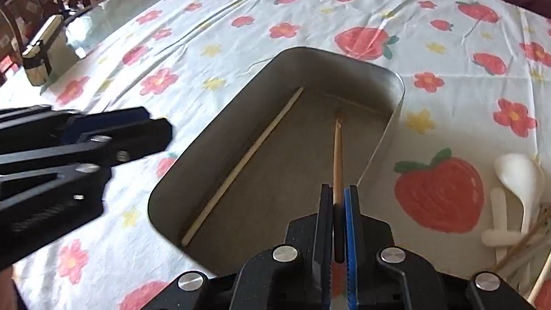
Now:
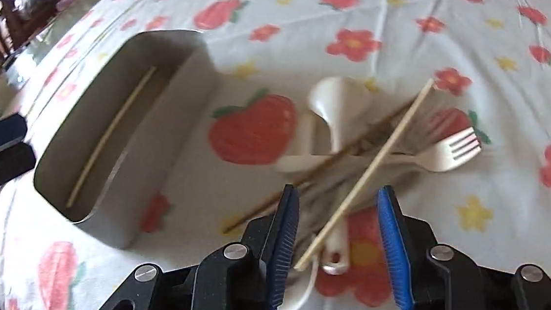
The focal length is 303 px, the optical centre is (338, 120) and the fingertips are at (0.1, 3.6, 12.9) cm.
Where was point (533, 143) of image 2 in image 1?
out of view
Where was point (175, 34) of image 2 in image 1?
[350, 61]
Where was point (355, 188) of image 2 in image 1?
[546, 263]
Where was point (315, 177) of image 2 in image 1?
[519, 252]
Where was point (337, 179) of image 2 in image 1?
[530, 255]
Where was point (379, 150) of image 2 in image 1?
out of view
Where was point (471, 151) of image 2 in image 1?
out of view
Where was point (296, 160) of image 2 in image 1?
[501, 235]
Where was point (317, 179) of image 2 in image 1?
[519, 254]
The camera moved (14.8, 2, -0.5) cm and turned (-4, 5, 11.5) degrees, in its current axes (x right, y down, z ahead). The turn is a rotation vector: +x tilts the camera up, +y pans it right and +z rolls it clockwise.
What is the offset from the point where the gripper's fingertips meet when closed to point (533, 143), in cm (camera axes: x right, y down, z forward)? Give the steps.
In image 1: out of view, so can't triangulate
Estimated depth: about 22.3 cm
Right of the camera: about 17.0 cm
Down from the camera: about 2.0 cm
From the fingertips = (right, down, depth) - fingertips = (17.0, 2.0, 22.3) - (0.1, 3.6, 12.9) = (16.9, -1.6, 9.4) cm
Is that point where the fingertips would close? no
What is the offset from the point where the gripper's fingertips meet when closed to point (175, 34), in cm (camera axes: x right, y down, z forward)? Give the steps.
In image 1: (350, 61)
Lens distortion: too large to triangulate
Estimated depth: about 27.4 cm
Right of the camera: about -17.0 cm
Down from the camera: about -9.0 cm
From the fingertips = (right, down, depth) - fingertips = (-17.0, -9.0, 27.4) - (0.1, 3.6, 12.9) = (-17.1, -12.6, 14.5) cm
Is that point where the fingertips would close? no
